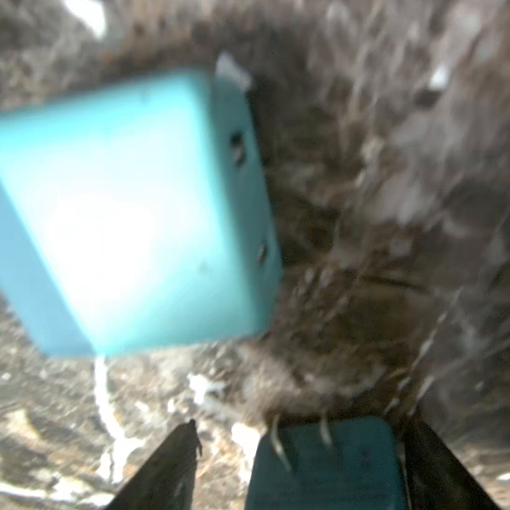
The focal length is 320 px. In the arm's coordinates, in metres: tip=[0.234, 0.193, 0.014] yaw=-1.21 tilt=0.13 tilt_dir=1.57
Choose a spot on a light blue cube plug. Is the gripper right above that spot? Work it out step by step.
Light blue cube plug: pixel (122, 213)
Where the gripper would land: (297, 435)
Error right in the picture: about -0.023 m
Error up in the picture: about 0.072 m
Picture right, in the arm's axes = (cos(yaw), sin(yaw)) = (cos(-1.21), sin(-1.21)) = (0.353, -0.936)
Picture up, in the arm's axes = (-sin(yaw), cos(yaw)) = (0.936, 0.353)
Move = error right * picture right + error up * picture up = -0.023 * (0.353, -0.936) + 0.072 * (0.936, 0.353) = (0.059, 0.047) m
Goal = tip + move = (0.234, 0.193) + (0.059, 0.047) = (0.293, 0.240) m
Distance to move = sqrt(0.059^2 + 0.047^2) = 0.075 m
Lined up (within 0.02 m)? 0.075 >= 0.02, so no
